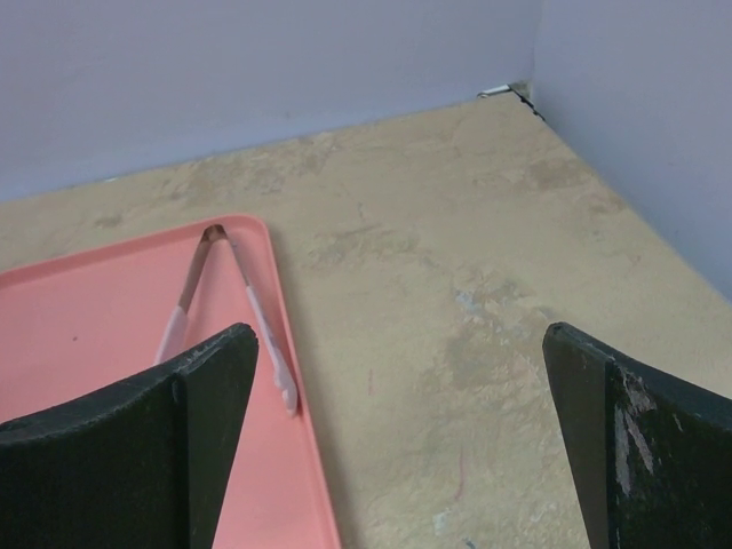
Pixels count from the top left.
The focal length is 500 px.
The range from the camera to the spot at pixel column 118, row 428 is 0.08 metres.
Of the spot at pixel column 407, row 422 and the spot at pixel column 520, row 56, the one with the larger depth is the spot at pixel column 520, row 56.
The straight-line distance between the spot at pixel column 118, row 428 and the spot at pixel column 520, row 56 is 0.56 metres.
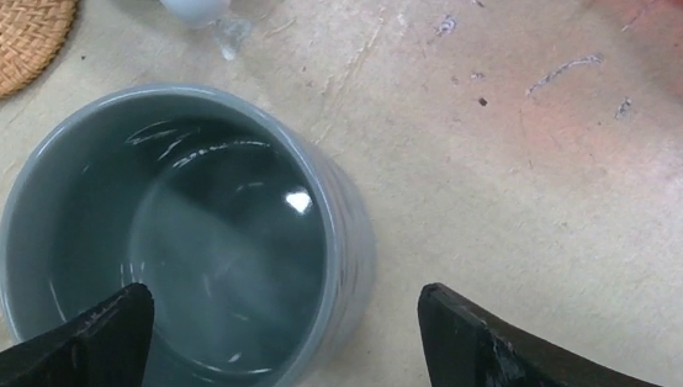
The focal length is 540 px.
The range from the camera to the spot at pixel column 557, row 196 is 0.20 metres.
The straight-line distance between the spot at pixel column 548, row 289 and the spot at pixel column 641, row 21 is 0.10 metres.
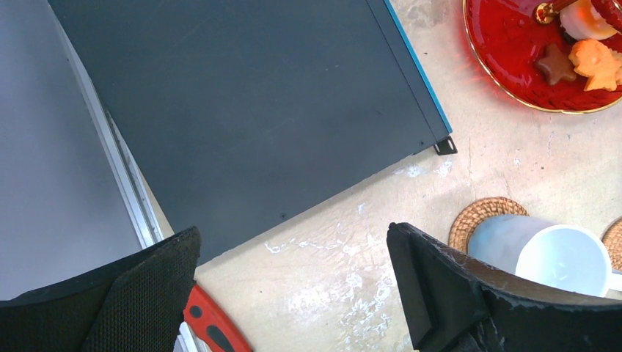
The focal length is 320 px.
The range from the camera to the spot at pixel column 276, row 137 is 0.30 metres.
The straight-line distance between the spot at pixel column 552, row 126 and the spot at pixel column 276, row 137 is 0.32 metres.
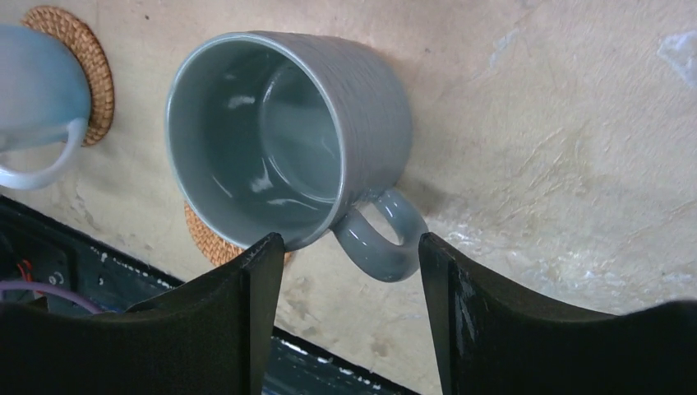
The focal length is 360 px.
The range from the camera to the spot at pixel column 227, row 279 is 0.09 metres.
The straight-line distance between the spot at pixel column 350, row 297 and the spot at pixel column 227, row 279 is 0.17 metres.
